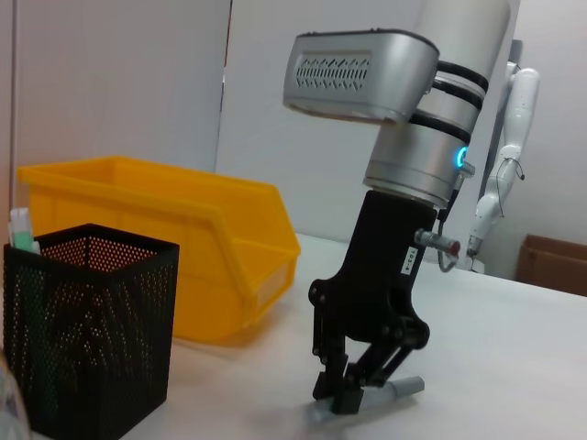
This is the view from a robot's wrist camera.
Query: How far does the camera sit from point x=455, y=308 (millimeters)? A rough figure will do.
Result: about 631mm
Query: Can you estimate how far point x=59, y=247 is from point x=521, y=212 (millimeters)? A rough figure will do.
Result: about 2712mm
Query: camera to point x=521, y=212 longer than camera to point x=519, y=399?
Result: yes
